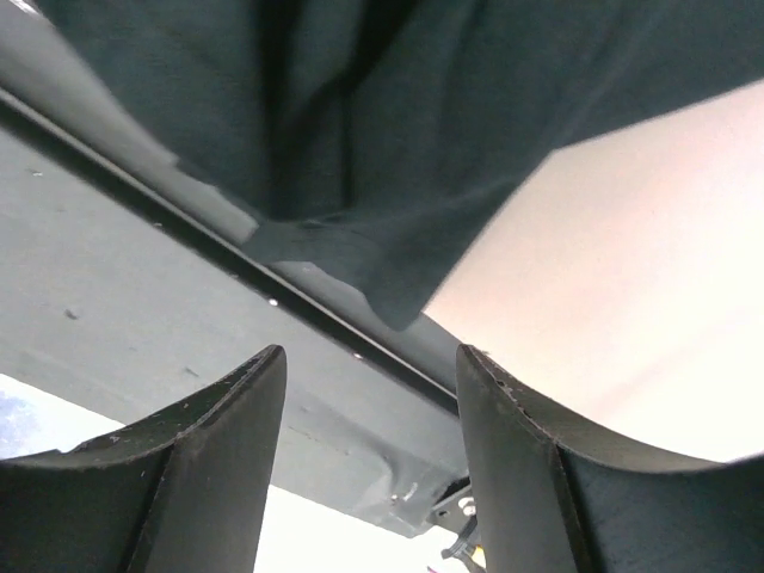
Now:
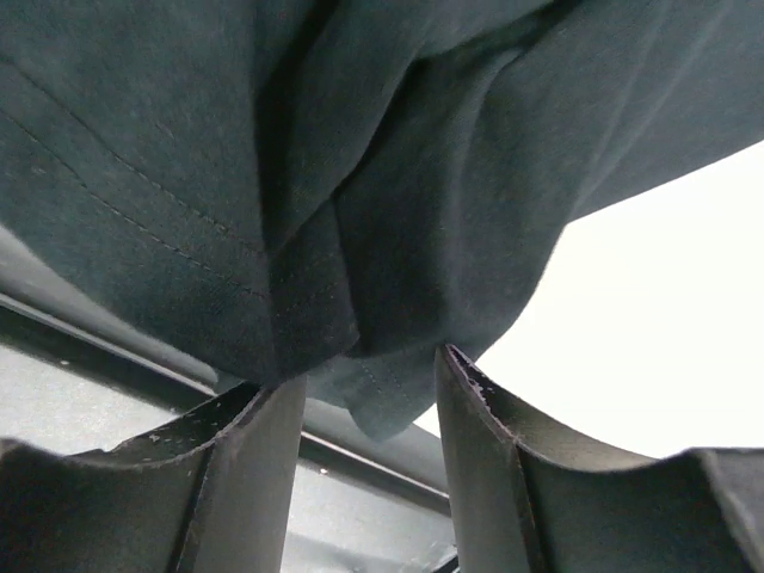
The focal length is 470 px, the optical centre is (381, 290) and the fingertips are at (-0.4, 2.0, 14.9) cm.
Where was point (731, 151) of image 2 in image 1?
out of view
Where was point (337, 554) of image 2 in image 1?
[369, 438]
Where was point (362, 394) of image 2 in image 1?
[370, 280]
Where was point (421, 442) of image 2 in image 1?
[437, 337]
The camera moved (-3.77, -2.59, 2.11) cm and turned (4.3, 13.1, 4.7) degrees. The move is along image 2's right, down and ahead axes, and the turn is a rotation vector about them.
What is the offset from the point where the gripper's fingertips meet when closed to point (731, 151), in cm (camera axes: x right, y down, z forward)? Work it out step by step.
In image 1: out of view, so can't triangulate
Depth by eye ~ 16.6 cm
Right of the camera ~ 12.5 cm
Down from the camera ~ -5.0 cm
From the fingertips = (right, down, depth) - fingertips = (12.5, -5.0, 16.6) - (-0.4, 2.0, 14.9) = (12.9, -7.0, 1.7) cm
Between the fingers? no
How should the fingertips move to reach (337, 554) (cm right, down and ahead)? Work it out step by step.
In image 1: (369, 438)
Lens distortion: small
Without the rotation = (369, 438) rotated by (-4.3, -13.1, -4.7) degrees = (272, 488)
Disparity in y = 488 - 554 = -66 px
Pixels from centre = 488 - 290 = 198 px
Depth = (focal length * move down - pixels from centre * move ahead) / disparity = (470 * (-2.59) - 198 * 2.11) / (-66) = (-1217.3 - 417.78) / (-66) = -1635.08 / (-66) = 24.8 cm
Right of the camera ~ -2.4 cm
Down from the camera ~ 14.1 cm
From the fingertips = (right, down, depth) - fingertips = (-2.4, 14.1, 24.8) - (-0.4, 2.0, 14.9) = (-2.0, 12.1, 9.9) cm
Between the fingers? no
